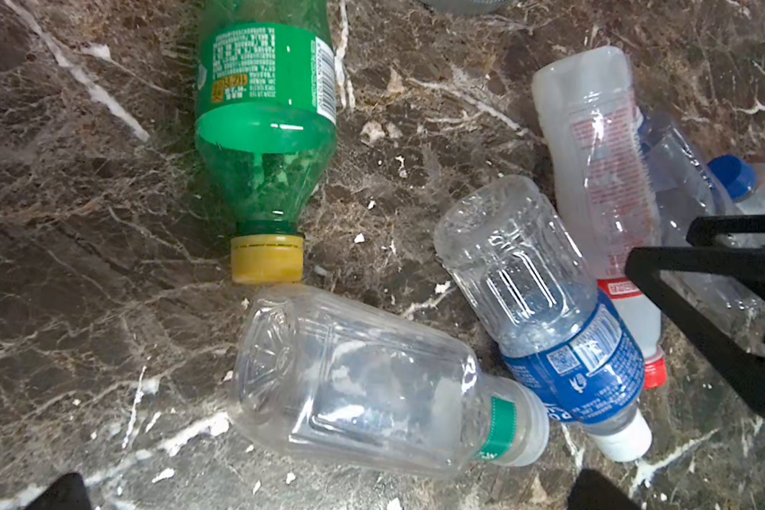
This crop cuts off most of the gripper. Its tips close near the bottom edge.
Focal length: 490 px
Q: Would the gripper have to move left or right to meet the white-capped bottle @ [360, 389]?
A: right
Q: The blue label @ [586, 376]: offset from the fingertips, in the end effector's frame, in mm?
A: right: 135, down: 89, forward: 124
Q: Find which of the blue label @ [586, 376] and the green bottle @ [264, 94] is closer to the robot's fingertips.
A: green bottle
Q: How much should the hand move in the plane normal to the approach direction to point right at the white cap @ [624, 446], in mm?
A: right: 170, down: 139
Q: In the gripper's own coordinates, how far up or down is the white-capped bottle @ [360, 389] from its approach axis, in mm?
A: down: 45
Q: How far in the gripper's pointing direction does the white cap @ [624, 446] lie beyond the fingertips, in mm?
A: 126
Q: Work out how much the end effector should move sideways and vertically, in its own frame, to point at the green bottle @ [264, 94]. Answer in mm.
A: left: 21, up: 44
